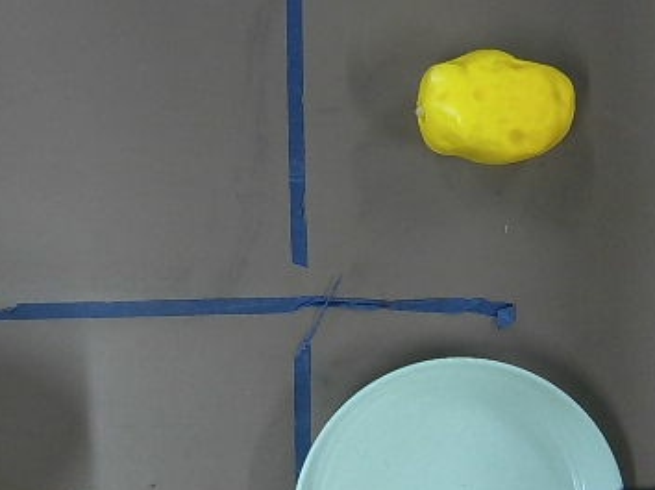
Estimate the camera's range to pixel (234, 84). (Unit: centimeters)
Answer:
52.3
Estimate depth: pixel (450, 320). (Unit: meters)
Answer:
0.538
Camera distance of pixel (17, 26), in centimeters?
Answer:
51.4
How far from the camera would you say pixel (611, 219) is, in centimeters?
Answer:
54.0
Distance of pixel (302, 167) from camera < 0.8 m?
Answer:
Yes.
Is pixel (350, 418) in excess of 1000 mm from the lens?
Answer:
No.
